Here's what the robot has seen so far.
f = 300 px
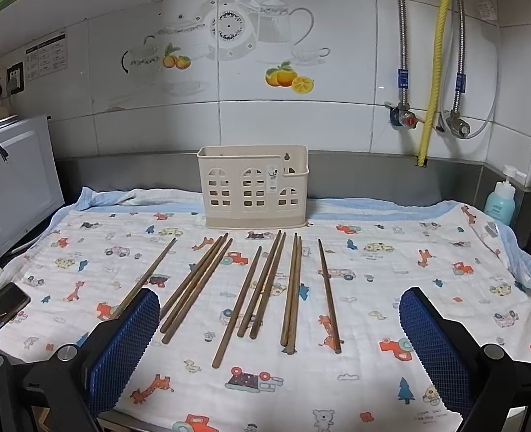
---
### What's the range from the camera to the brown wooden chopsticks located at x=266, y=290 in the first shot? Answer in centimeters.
39.7cm.

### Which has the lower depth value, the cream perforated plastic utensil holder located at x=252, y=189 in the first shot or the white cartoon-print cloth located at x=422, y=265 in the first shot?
The white cartoon-print cloth.

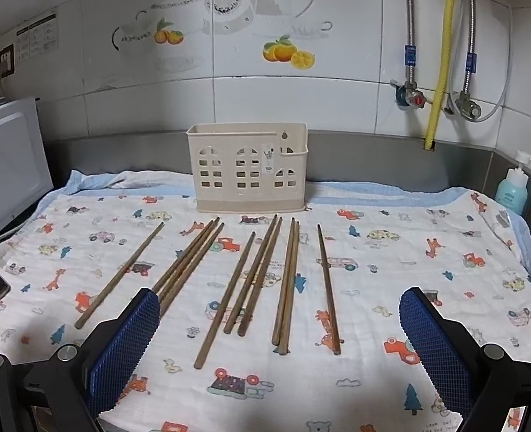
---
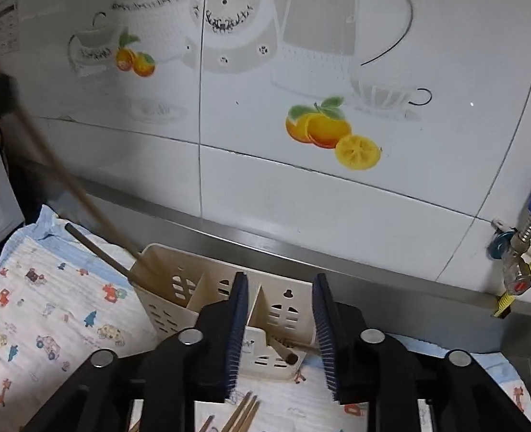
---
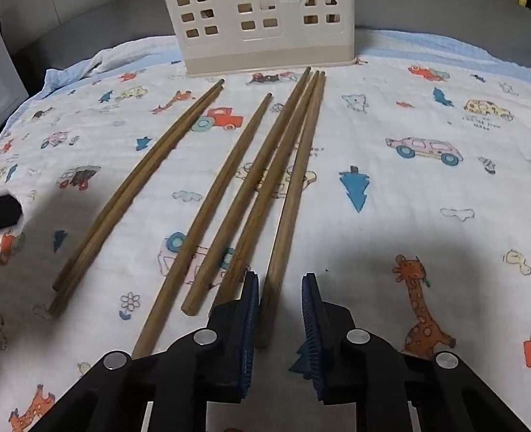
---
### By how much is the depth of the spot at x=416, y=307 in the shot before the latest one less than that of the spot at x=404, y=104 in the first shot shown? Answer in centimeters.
17.7cm.

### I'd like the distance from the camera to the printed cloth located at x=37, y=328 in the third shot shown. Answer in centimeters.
33.0cm.

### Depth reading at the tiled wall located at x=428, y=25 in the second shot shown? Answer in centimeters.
43.0cm.

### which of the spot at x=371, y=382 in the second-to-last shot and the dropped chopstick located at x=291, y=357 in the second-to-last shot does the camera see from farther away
The dropped chopstick located at x=291, y=357 in the second-to-last shot.

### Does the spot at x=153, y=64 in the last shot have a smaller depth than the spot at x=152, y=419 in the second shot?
No.

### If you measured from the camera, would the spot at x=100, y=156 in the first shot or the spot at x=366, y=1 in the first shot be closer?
The spot at x=366, y=1 in the first shot.

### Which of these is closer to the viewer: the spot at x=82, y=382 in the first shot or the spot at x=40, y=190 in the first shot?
The spot at x=82, y=382 in the first shot.

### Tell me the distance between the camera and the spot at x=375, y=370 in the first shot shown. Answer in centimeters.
27.4cm.

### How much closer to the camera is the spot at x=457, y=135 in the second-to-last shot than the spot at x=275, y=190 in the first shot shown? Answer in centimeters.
28.6cm.

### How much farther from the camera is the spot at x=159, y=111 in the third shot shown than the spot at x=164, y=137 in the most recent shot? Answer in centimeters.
9.7cm.

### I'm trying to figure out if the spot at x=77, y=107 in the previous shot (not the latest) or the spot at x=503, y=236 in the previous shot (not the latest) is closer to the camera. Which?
The spot at x=503, y=236 in the previous shot (not the latest).

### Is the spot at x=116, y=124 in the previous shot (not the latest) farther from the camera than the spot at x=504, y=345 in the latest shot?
Yes.

